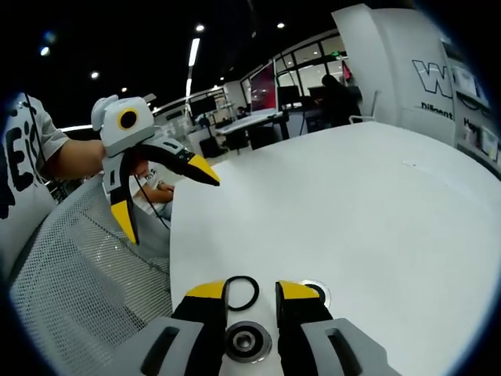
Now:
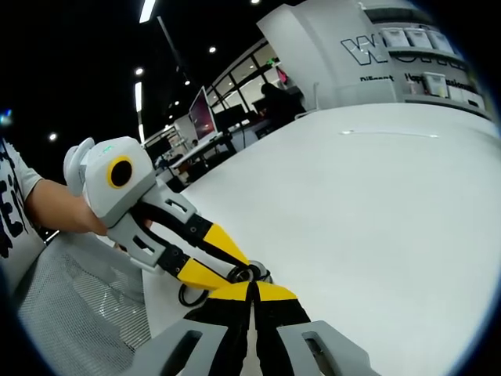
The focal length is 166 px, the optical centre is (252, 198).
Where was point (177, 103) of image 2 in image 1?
[232, 68]
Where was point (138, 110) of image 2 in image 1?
[191, 65]
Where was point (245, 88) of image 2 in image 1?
[304, 71]
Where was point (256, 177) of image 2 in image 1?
[315, 177]
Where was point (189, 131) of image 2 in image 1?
[238, 97]
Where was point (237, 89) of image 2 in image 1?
[296, 70]
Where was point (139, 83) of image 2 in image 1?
[197, 39]
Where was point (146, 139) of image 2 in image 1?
[192, 94]
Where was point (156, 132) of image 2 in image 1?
[203, 90]
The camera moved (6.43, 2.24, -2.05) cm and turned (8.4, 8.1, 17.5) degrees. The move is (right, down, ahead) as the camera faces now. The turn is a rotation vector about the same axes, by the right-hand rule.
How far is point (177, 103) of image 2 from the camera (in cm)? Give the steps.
Same point in image 1: (232, 68)
Lens distortion: too large to triangulate
Depth ≈ 339.1 cm
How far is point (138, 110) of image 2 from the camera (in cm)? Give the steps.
Same point in image 1: (191, 65)
Lens distortion: too large to triangulate
Depth ≈ 223.1 cm
